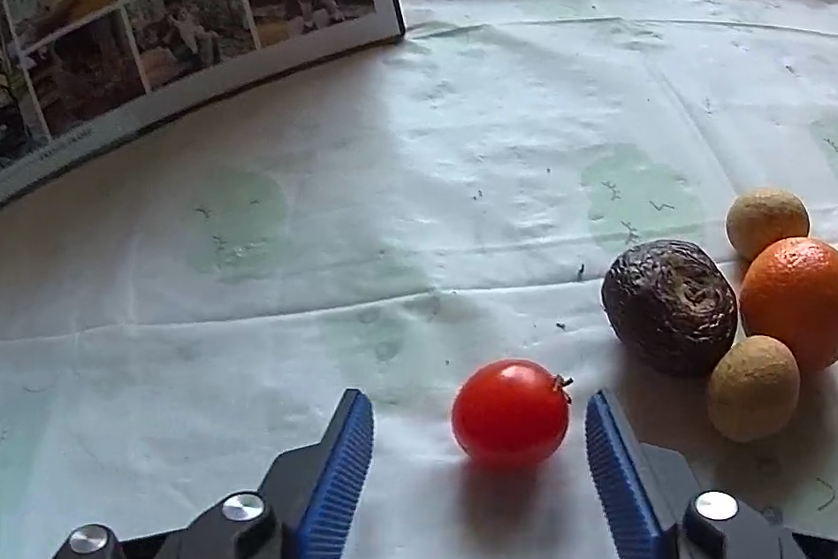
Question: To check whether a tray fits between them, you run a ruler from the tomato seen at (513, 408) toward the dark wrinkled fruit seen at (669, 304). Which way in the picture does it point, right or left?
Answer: right

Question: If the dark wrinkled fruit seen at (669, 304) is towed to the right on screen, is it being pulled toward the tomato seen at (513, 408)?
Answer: no

